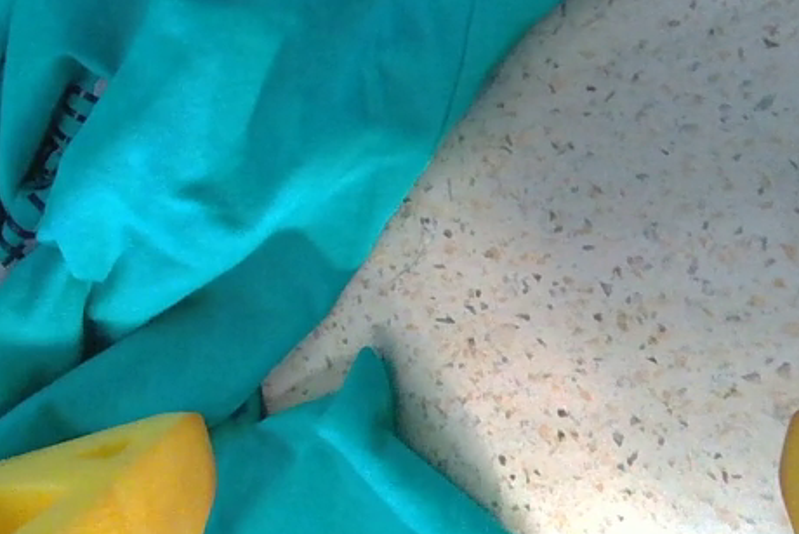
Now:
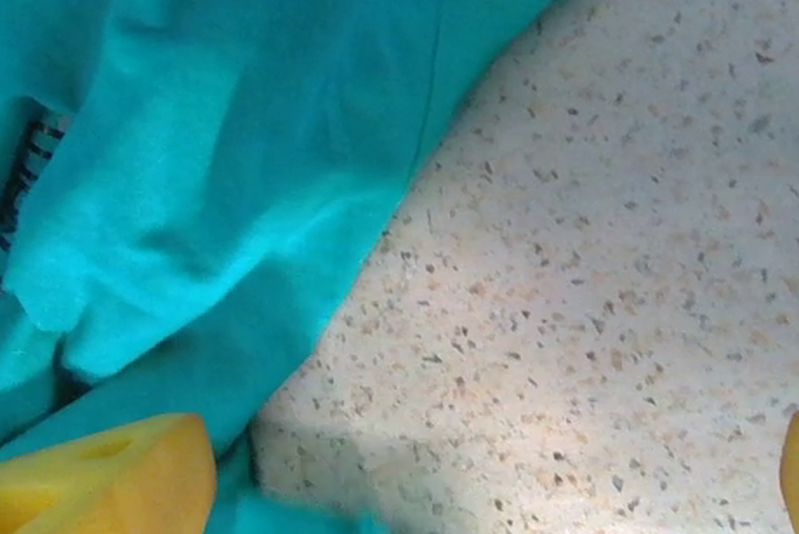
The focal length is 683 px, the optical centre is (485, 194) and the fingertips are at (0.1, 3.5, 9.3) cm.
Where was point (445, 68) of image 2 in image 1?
[477, 40]
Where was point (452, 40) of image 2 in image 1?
[483, 17]
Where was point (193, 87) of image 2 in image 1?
[237, 49]
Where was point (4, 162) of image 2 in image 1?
[41, 122]
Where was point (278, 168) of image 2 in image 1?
[315, 127]
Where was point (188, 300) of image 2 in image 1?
[222, 251]
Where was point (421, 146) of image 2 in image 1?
[449, 114]
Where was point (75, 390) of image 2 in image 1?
[103, 340]
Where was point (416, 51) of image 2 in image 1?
[450, 24]
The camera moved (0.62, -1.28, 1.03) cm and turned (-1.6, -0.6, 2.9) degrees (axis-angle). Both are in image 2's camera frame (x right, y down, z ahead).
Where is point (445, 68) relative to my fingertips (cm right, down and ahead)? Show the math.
Same point in image 1: (477, 40)
Lens distortion: small
Without the rotation = (477, 40) rotated by (1.6, 0.6, -2.9) degrees = (476, 20)
Disparity in y = 20 - 68 = -48 px
Pixels from centre = 20 - 194 = -174 px
Depth = (focal length · move down - pixels from centre · move ahead) / disparity = (683 · (-1.28) - (-174) · 1.03) / (-48) = (-874.24 - (-179.22)) / (-48) = -695.02 / (-48) = 14.5 cm
Right of the camera = (x - centre x) · depth / focal length = (445 - 485) · 14.5 / 683 = -0.8 cm
Down from the camera = (y - centre y) · depth / focal length = (68 - 194) · 14.5 / 683 = -2.7 cm
From the fingertips = (right, down, depth) - fingertips = (-0.8, -2.7, 14.5) - (0.1, 3.5, 9.3) = (-0.9, -6.2, 5.2) cm
Between the fingers? no
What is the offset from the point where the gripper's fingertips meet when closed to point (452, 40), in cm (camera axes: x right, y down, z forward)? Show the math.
Same point in image 1: (483, 17)
Lens distortion: small
Without the rotation = (483, 17) rotated by (1.6, 0.6, -2.9) degrees = (481, -3)
Disparity in y = -3 - 40 = -43 px
Pixels from centre = -3 - 194 = -197 px
Depth = (focal length · move down - pixels from centre · move ahead) / disparity = (683 · (-1.28) - (-197) · 1.03) / (-43) = (-874.24 - (-202.91)) / (-43) = -671.33 / (-43) = 15.6 cm
Right of the camera = (x - centre x) · depth / focal length = (452 - 485) · 15.6 / 683 = -0.8 cm
Down from the camera = (y - centre y) · depth / focal length = (40 - 194) · 15.6 / 683 = -3.5 cm
From the fingertips = (right, down, depth) - fingertips = (-0.8, -3.5, 15.6) - (0.1, 3.5, 9.3) = (-0.9, -7.0, 6.3) cm
Between the fingers? no
